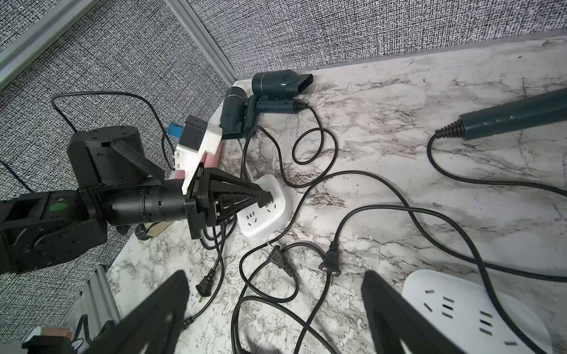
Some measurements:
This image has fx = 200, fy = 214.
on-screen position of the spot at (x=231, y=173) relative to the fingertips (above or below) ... Above
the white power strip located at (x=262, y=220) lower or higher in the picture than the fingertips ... Higher
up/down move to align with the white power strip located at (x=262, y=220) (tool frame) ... Down 5.4 inches
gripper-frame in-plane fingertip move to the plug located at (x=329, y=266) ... Right 2.8 inches, down 5.4 inches
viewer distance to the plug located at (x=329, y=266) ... 10.4 inches
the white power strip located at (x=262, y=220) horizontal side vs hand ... Left
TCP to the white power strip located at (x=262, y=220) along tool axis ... 8.3 inches
